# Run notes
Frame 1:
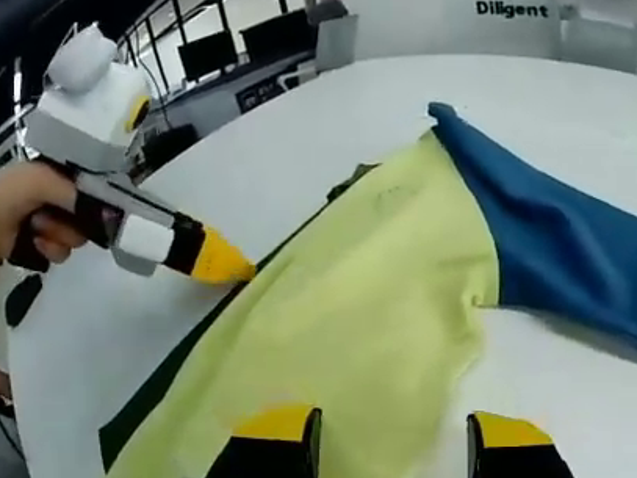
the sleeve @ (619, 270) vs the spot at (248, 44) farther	The spot at (248, 44).
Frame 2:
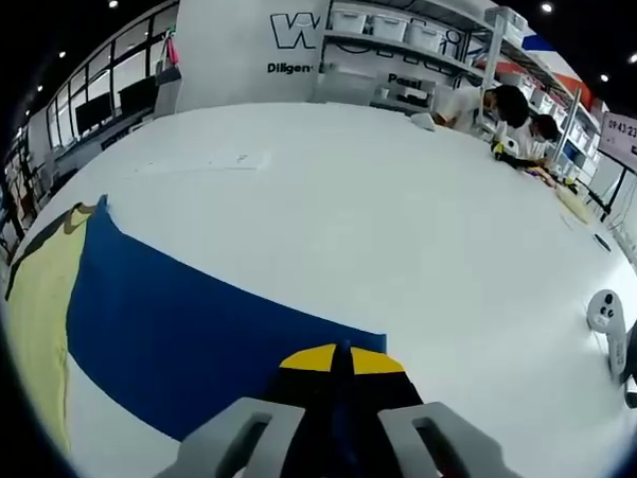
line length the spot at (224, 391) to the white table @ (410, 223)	0.214 m.
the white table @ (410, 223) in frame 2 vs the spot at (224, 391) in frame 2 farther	The white table @ (410, 223) in frame 2.
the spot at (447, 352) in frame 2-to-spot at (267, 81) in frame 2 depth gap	1.807 m.
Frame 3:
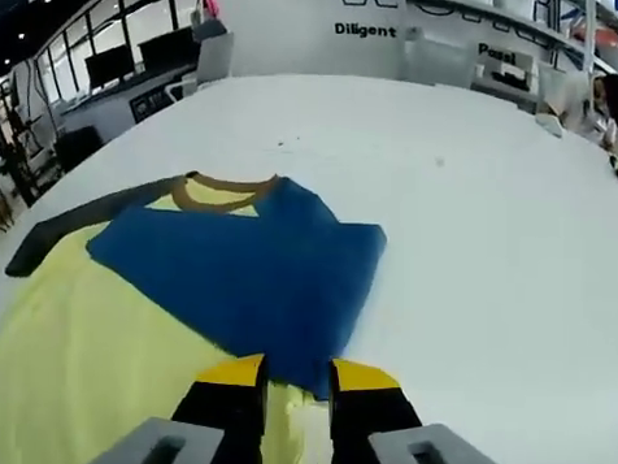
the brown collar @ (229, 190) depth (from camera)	0.302 m.
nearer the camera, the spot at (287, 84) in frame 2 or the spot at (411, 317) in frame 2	The spot at (411, 317) in frame 2.
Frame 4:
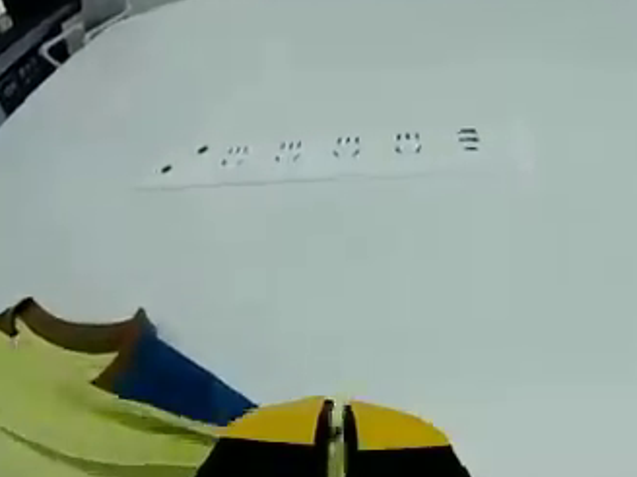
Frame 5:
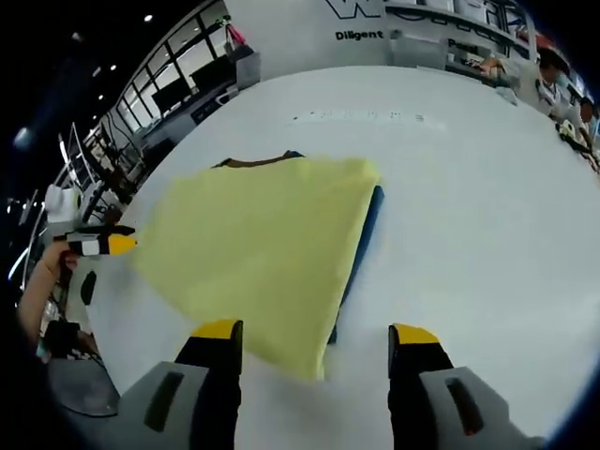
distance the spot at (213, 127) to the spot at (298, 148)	0.390 m.
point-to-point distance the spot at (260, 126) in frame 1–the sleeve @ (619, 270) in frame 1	0.571 m.
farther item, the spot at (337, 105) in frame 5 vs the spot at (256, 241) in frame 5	The spot at (337, 105) in frame 5.
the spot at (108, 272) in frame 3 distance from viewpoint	0.212 m.
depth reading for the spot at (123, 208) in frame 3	0.285 m.
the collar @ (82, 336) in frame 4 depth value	0.210 m.
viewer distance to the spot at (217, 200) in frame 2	0.228 m.
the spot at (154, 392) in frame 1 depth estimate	0.172 m.
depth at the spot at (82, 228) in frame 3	0.257 m.
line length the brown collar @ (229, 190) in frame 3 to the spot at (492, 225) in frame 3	0.296 m.
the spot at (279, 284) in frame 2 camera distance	0.154 m.
